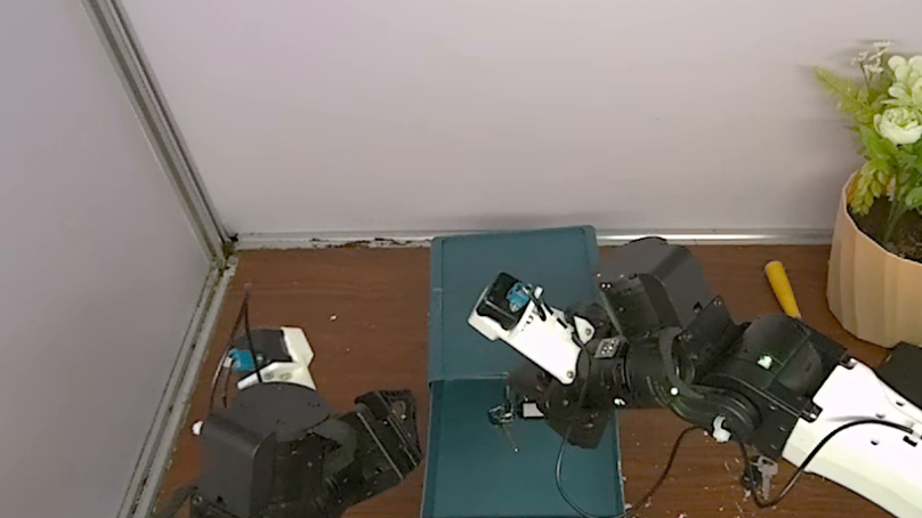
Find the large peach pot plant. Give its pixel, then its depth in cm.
(921, 227), 103.1 cm
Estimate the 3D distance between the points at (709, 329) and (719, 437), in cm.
7.6
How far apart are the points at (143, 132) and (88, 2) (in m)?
0.182
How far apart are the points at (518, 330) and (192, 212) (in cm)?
78.4
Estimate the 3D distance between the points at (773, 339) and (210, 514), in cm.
35.5
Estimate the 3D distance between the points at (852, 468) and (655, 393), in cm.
14.3
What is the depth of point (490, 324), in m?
0.618
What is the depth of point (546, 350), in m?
0.623
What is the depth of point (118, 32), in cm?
97.7
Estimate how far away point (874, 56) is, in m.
0.950
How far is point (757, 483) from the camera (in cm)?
98.0
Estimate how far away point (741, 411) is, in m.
0.503
